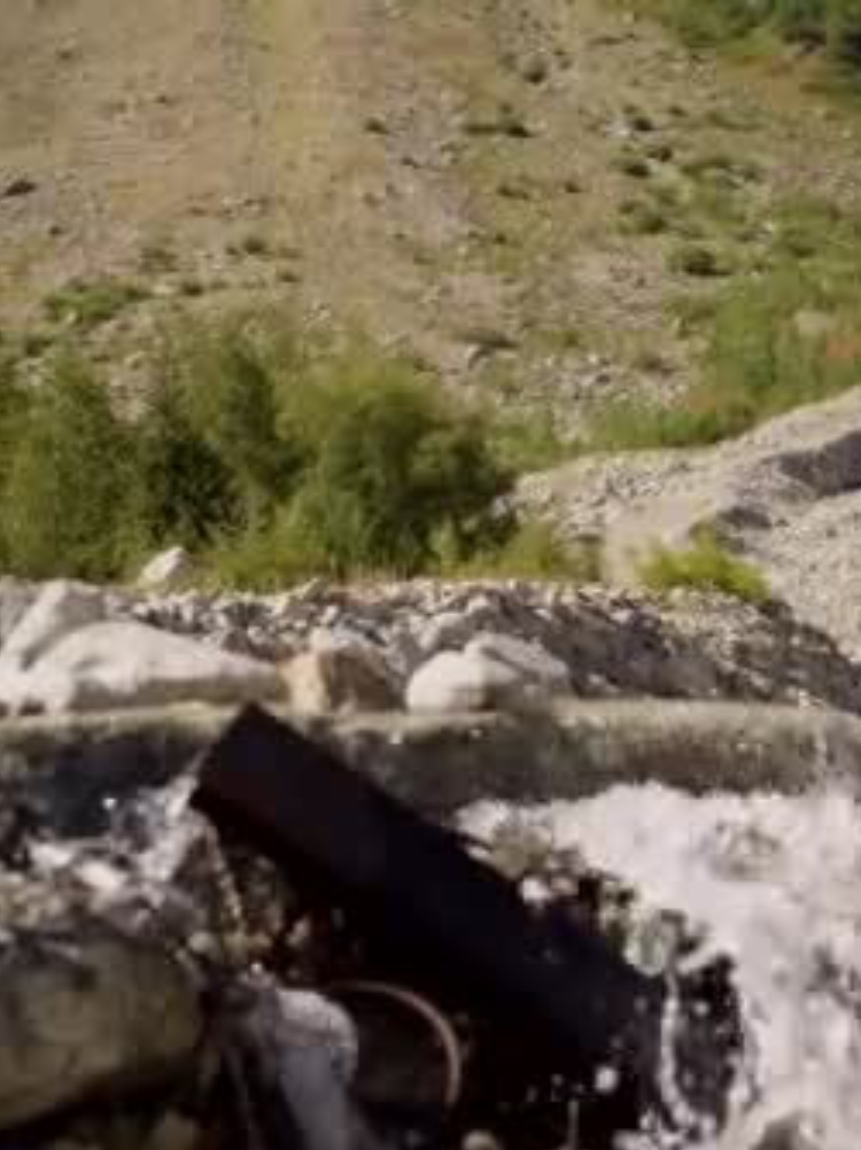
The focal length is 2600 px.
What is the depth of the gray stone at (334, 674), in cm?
661.3
